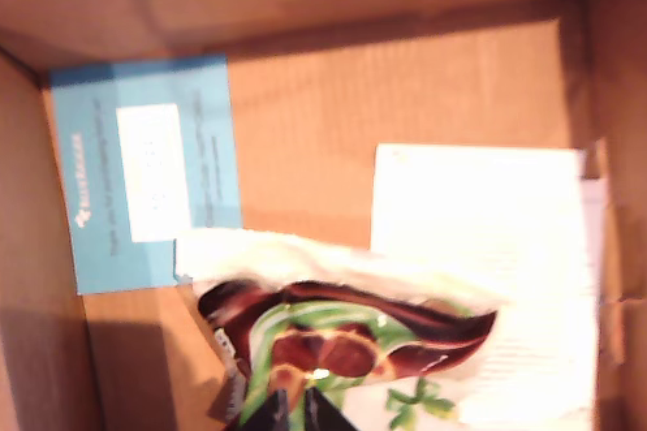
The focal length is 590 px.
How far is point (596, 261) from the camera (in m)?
0.23
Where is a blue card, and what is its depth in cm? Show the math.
Position in the image: (147, 169)
Opposite edges: (137, 61), (160, 285)
Size in pixels = sqrt((160 - 137)^2 + (285 - 61)^2) = 225 px
Actual size: about 8.2 cm
Distance from the camera = focal length * actual size / size in pixels = 590 * 8.2 / 225 = 21.5 cm
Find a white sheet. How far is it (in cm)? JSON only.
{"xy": [527, 272], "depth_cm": 22.6}
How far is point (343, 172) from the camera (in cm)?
22.0
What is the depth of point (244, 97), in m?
0.22
